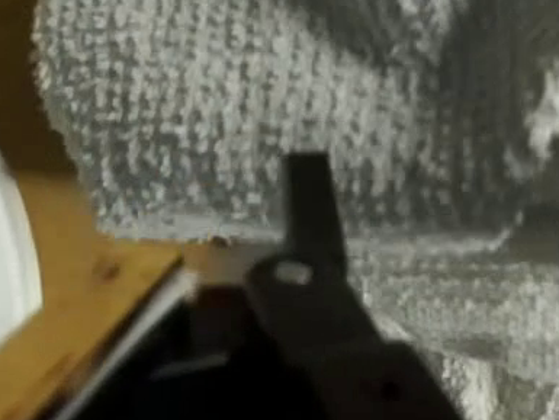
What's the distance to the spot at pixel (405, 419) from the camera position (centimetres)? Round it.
9 centimetres

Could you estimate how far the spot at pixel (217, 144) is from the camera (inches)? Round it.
8 inches

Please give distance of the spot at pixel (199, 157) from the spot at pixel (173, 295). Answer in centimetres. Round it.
8 centimetres

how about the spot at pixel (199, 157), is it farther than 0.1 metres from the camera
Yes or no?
yes

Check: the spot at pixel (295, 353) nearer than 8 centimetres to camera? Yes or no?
no

